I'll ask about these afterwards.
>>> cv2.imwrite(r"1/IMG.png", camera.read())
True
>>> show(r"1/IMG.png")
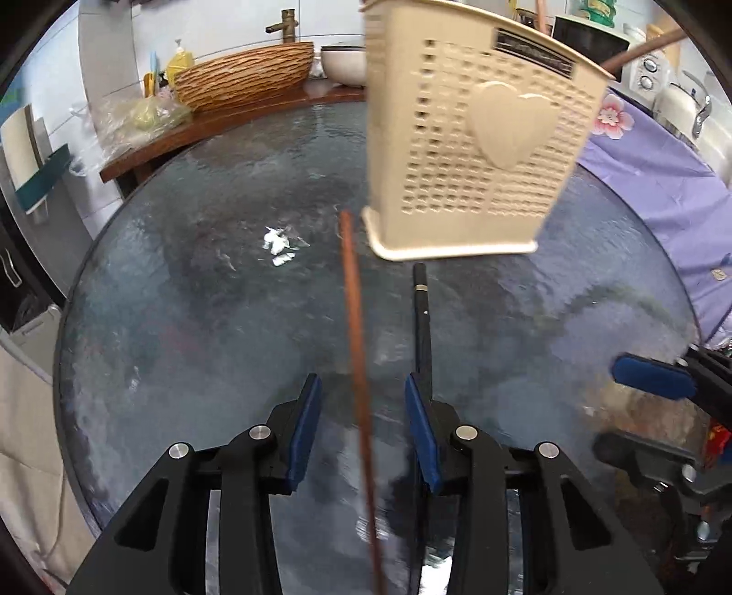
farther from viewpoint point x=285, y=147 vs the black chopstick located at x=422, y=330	point x=285, y=147
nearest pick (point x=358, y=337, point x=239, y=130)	point x=358, y=337
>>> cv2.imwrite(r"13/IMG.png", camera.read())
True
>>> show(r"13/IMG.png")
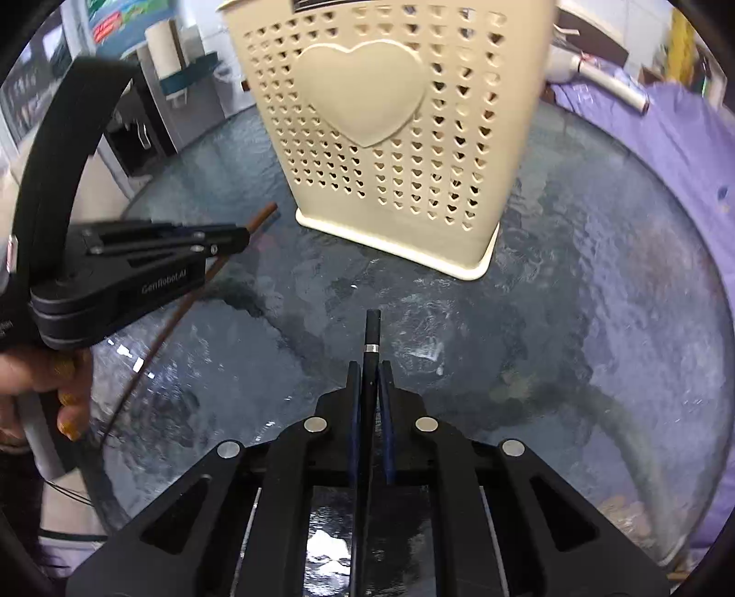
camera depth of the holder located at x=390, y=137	10.3 cm
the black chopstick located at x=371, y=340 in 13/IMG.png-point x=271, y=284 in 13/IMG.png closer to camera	the black chopstick located at x=371, y=340 in 13/IMG.png
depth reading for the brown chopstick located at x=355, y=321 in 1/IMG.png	15.5 cm
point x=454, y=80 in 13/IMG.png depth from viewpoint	6.9 cm
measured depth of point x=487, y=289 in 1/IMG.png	17.1 cm
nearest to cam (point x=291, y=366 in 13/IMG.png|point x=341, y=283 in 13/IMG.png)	point x=291, y=366 in 13/IMG.png
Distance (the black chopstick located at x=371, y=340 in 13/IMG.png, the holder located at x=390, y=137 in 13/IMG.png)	9.3 cm
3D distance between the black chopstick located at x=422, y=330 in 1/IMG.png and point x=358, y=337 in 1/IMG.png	3.5 cm
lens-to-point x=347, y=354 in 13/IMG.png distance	14.0 cm
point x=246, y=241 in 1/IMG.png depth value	19.4 cm
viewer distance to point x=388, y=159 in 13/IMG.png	11.4 cm
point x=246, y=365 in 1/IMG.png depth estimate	13.7 cm
